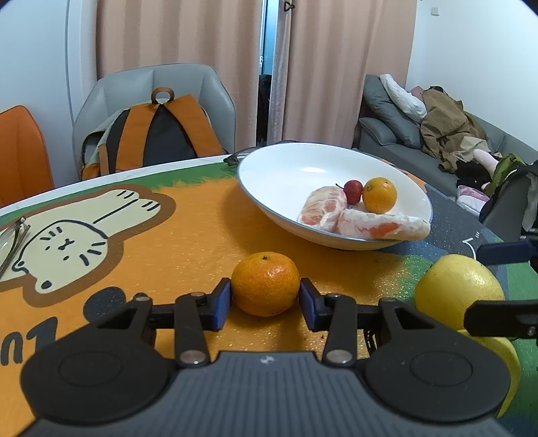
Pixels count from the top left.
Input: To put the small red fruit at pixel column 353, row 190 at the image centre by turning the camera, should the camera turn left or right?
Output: right
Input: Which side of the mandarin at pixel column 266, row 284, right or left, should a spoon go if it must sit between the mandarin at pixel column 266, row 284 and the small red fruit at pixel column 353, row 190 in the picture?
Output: right
